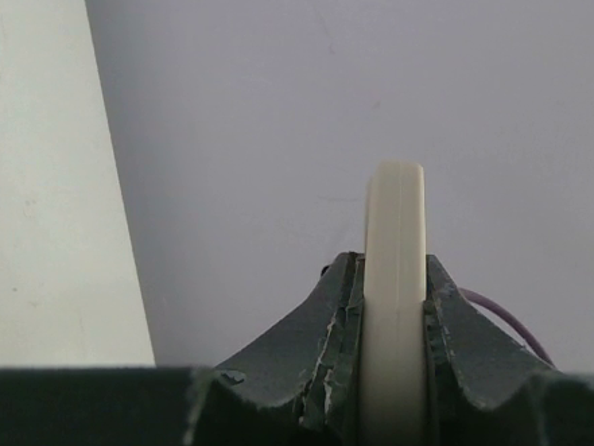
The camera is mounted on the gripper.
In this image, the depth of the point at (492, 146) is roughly 72.4 centimeters.
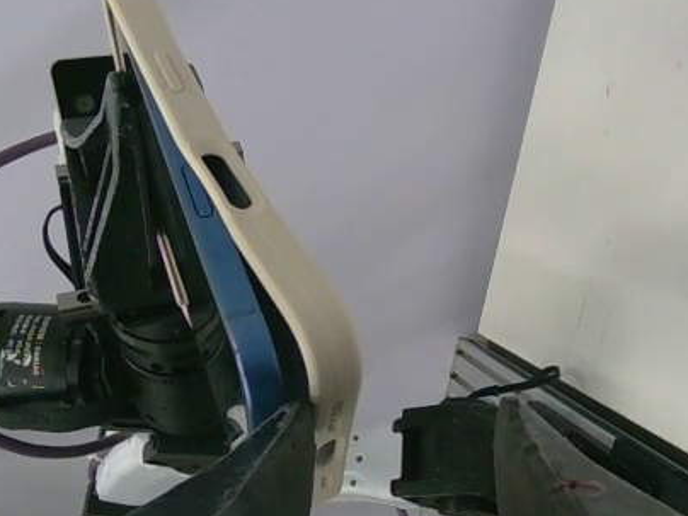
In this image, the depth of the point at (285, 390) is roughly 15.1 centimeters.
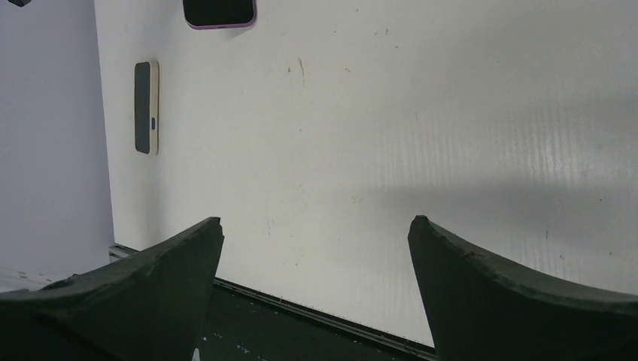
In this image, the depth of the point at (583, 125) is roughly 16.9 centimeters.
